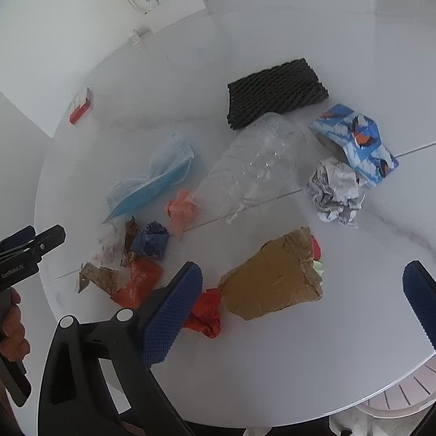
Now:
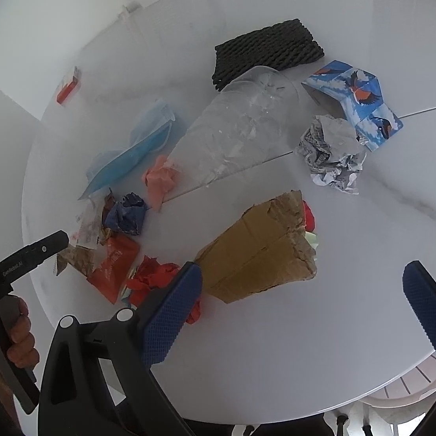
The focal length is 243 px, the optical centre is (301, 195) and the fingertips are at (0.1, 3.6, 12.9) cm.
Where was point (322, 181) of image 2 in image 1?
[327, 218]
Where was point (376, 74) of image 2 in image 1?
[375, 117]
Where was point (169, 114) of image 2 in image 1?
[188, 150]
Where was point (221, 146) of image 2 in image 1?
[239, 186]
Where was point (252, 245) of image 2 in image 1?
[270, 274]
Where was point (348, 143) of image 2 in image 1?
[349, 187]
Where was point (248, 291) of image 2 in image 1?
[265, 310]
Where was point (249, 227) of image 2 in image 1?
[267, 259]
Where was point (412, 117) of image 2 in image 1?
[407, 155]
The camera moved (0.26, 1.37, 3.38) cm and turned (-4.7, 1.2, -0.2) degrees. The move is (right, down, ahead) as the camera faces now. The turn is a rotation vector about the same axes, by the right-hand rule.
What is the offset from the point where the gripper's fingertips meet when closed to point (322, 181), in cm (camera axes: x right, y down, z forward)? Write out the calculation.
Match in image 1: (327, 218)
Lens distortion: small
Corrected for the turn = (327, 218) rotated by (4.7, -1.2, 0.2) degrees = (322, 198)
Disparity in y = 198 − 181 = 17 px
Pixels from centre = 198 − 195 = 3 px
Depth = (focal length × move down − pixels from centre × move ahead) ÷ disparity = (243 × 1.37 − 3 × 3.38) ÷ 17 = (332.91 − 10.14) ÷ 17 = 322.77 ÷ 17 = 19.0 cm
Right of the camera = (x − centre x) × depth ÷ focal length = (322 − 301) × 19.0 ÷ 243 = 1.6 cm
Down from the camera = (y − centre y) × depth ÷ focal length = (181 − 195) × 19.0 ÷ 243 = -1.1 cm
From the fingertips = (right, down, depth) − fingertips = (1.6, -1.1, 19.0) − (0.1, 3.6, 12.9) = (1.5, -4.7, 6.1) cm
Between the fingers? no
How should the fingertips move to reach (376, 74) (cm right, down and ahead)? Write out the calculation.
Match in image 1: (375, 117)
Lens distortion: too large to triangulate
Depth ≈ 24.5 cm
Right of the camera ≈ 8.6 cm
Down from the camera ≈ -14.0 cm
From the fingertips = (right, down, depth) − fingertips = (8.6, -14.0, 24.5) − (0.1, 3.6, 12.9) = (8.5, -17.6, 11.6) cm
Between the fingers? no
